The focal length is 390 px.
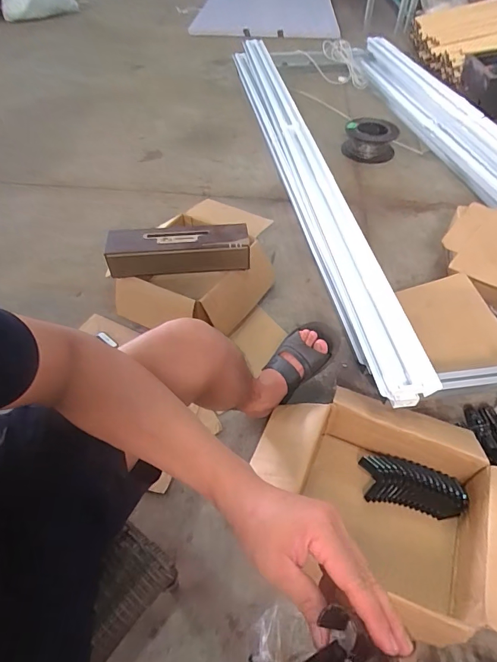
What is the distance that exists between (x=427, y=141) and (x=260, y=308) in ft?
4.304

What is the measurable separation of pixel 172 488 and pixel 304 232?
100.9 cm

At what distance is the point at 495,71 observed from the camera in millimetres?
2059

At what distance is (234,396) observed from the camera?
65.0 centimetres

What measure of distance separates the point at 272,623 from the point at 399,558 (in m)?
0.262

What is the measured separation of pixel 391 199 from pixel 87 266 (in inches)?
47.79

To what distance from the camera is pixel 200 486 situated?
1.255ft

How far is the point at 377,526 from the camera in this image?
780 mm

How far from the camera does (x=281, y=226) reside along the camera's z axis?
1.506m

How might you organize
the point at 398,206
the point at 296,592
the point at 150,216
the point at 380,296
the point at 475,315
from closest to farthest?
the point at 296,592 → the point at 475,315 → the point at 380,296 → the point at 398,206 → the point at 150,216

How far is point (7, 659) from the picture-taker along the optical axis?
0.452 meters

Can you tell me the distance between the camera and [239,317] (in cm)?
117.6

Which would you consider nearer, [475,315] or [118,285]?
[475,315]

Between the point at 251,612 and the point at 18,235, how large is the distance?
68.68 inches

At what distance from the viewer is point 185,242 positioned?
107.9cm

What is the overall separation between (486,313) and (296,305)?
49.8 centimetres

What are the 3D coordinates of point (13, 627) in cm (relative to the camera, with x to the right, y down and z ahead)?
(-27.9, 35.4, 46.7)

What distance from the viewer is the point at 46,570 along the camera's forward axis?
0.507 metres

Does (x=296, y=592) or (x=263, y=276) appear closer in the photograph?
(x=296, y=592)

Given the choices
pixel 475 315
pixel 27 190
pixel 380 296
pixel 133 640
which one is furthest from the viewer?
pixel 27 190

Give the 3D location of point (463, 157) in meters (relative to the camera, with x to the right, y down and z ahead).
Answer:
(0.901, -0.729, 1.645)

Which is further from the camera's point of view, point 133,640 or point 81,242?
point 81,242

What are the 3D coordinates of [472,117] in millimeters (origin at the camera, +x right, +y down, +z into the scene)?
(945, -900, 1658)
